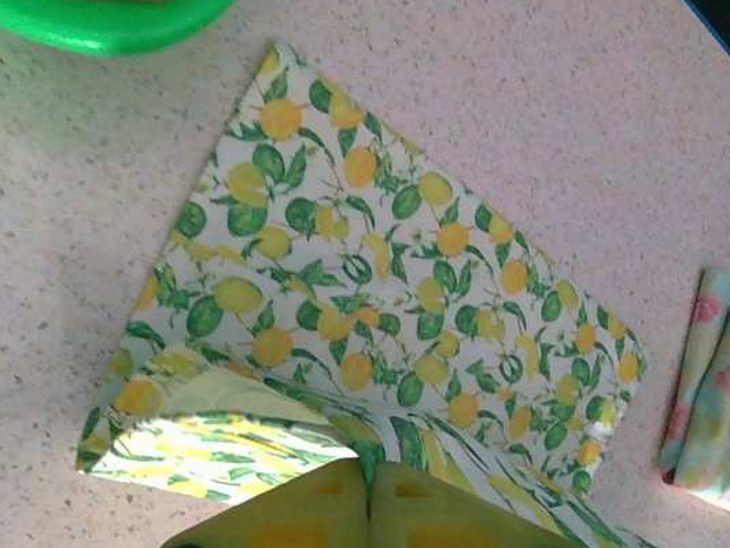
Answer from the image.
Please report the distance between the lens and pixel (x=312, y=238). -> 12.2 inches or so.
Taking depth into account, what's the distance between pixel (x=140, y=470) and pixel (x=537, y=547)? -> About 7.7 inches.
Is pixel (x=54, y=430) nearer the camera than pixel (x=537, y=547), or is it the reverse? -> Pixel (x=537, y=547) is in front.
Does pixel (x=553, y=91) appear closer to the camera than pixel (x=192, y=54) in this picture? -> No.
